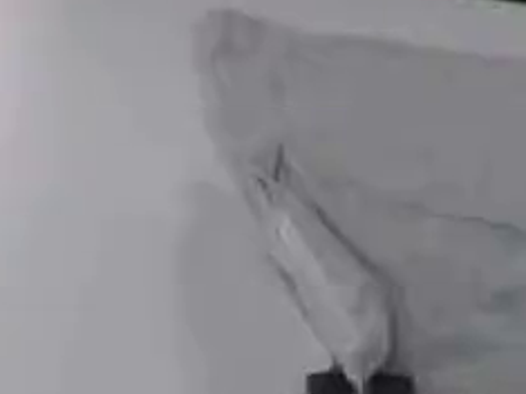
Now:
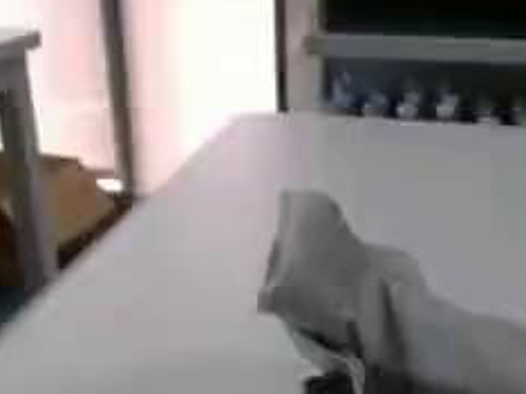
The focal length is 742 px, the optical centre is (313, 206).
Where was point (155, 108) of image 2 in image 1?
out of view
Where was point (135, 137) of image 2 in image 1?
out of view
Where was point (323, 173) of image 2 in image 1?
out of view
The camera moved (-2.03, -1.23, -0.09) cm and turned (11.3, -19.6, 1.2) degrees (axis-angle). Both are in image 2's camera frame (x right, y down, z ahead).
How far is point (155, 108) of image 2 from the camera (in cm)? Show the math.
In image 1: out of view, so can't triangulate
Depth ≈ 213.9 cm
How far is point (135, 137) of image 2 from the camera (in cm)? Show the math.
In image 1: out of view, so can't triangulate
Depth ≈ 218.2 cm
